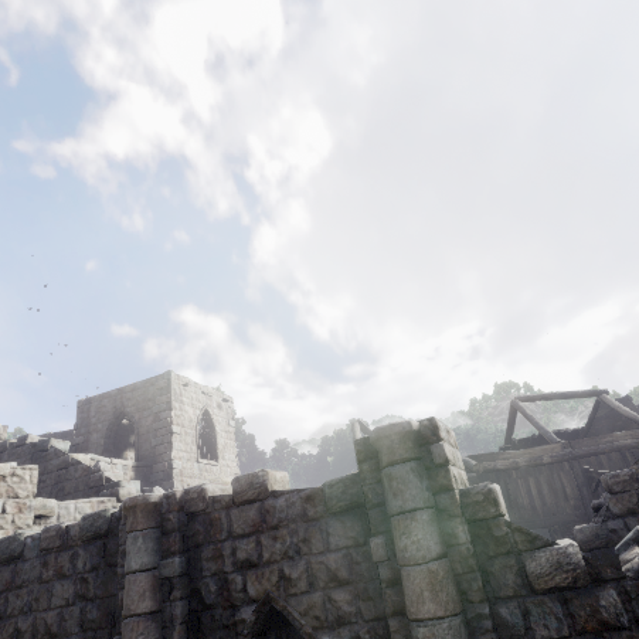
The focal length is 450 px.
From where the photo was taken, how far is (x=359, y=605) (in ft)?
20.0

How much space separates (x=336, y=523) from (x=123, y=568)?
390 centimetres

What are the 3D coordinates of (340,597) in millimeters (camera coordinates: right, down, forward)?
(313, 3957, 6230)

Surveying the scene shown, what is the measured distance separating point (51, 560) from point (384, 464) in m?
7.04

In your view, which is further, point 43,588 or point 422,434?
point 43,588

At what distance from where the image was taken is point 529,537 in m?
5.49

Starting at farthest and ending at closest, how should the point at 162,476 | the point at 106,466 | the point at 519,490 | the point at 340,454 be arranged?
the point at 340,454
the point at 162,476
the point at 519,490
the point at 106,466

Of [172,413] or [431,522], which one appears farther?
[172,413]

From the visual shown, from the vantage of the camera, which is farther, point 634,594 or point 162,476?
point 162,476

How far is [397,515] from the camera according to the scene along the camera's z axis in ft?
19.2

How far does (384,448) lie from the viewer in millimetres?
6226

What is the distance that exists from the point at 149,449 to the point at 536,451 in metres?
18.3

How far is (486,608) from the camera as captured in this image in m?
5.23

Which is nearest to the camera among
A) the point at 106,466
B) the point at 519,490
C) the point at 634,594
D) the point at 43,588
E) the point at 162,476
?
the point at 634,594

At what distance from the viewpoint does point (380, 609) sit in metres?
5.94

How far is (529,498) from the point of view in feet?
61.4

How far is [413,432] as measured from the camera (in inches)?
244

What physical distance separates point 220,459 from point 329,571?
66.9 ft

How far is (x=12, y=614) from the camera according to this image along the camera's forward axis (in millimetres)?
8767

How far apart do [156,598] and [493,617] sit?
5092mm

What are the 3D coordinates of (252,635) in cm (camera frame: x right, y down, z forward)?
(-97, 473, 662)

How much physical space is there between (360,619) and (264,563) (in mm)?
1713

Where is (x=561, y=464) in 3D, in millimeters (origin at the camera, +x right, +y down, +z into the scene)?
(10789, 6529, 19172)
